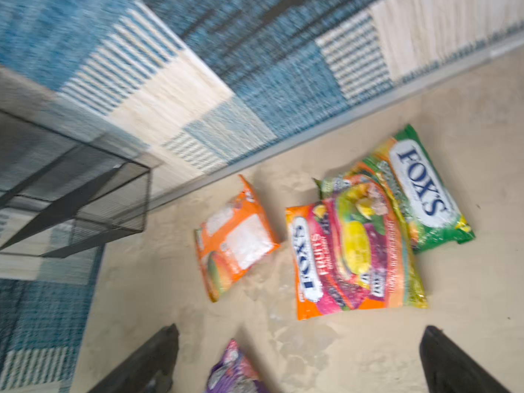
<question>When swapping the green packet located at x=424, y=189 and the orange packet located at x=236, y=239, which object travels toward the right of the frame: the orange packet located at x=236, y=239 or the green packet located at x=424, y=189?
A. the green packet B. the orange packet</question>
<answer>B</answer>
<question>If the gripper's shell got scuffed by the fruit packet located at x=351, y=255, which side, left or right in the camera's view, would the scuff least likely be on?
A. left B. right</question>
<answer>A</answer>
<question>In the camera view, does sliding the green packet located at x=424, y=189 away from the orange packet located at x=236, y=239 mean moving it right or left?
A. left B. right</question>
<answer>B</answer>
